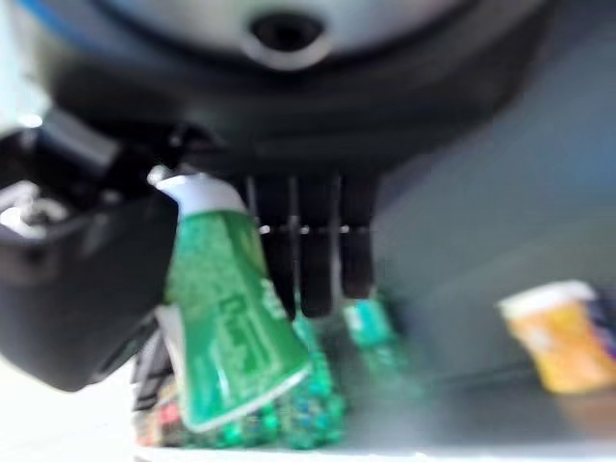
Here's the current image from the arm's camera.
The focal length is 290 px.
What depth does the camera see point (264, 331) at, in mm?
Answer:
~76 millimeters
Is point (218, 170) more remote from the camera than point (294, 275)?
Answer:
no
Can you tell how far point (237, 263) is from the camera, in mm?
Answer:
~79 millimeters
distance camera point (260, 352)
Measure in mm.
Answer:
~74 millimeters
I'd like to know which is nearer the camera: point (368, 224) or point (115, 362).
Answer:
point (115, 362)
